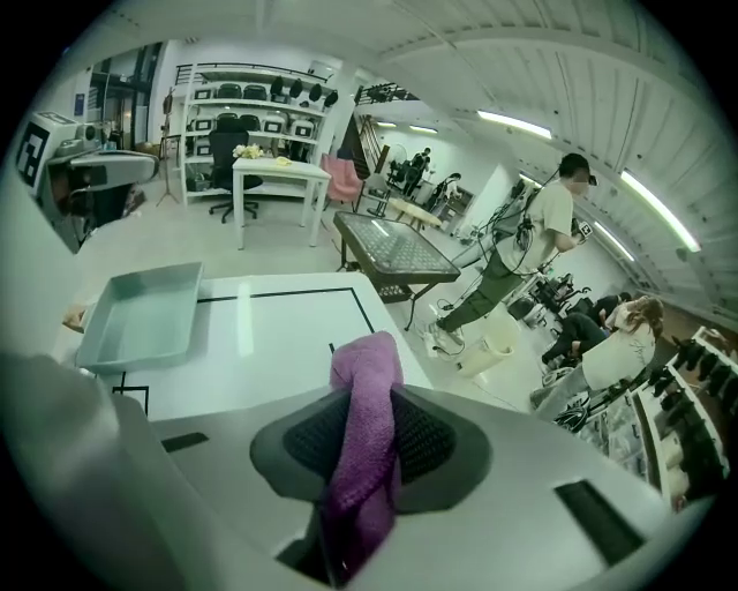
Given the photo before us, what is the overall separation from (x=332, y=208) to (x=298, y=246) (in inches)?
60.52

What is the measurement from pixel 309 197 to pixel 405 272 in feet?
6.363

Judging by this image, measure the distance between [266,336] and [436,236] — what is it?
4.414 metres

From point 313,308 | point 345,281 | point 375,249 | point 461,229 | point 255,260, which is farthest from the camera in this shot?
point 461,229

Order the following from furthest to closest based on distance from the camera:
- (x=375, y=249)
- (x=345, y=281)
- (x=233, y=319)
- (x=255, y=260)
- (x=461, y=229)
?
(x=461, y=229)
(x=255, y=260)
(x=375, y=249)
(x=345, y=281)
(x=233, y=319)

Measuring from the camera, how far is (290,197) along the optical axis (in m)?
2.666

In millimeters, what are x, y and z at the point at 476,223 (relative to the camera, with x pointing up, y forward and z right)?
(2139, 4380, 2983)

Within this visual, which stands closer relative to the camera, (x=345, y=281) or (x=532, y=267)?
(x=345, y=281)

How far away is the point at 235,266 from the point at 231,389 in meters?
1.573

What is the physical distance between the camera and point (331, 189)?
259.3 centimetres

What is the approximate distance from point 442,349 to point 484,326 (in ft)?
3.330

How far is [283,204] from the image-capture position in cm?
239.2

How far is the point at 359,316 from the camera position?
30.0 cm

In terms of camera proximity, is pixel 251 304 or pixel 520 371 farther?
pixel 520 371

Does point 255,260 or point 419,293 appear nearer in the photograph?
point 419,293

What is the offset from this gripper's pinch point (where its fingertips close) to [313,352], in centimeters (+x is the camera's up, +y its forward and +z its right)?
(-2.3, 12.1, -7.6)

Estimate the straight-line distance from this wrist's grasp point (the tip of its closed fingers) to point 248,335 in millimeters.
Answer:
192

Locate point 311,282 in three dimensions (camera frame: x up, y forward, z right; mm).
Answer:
(29, 317, -116)

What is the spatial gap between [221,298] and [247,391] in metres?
0.154

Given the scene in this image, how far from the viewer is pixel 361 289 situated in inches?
13.83

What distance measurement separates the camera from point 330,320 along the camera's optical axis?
275mm

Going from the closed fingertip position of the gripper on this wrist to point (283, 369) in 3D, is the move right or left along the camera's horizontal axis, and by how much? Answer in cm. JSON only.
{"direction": "left", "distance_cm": 10.7}

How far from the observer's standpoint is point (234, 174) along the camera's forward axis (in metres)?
0.969

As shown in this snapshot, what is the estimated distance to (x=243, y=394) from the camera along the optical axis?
15.8 cm

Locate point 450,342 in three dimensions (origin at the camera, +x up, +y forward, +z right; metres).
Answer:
(-0.414, 1.506, 0.709)

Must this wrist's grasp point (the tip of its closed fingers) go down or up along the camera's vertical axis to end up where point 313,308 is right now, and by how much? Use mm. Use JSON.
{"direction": "up", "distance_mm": 34}

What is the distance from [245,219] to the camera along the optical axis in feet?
5.816
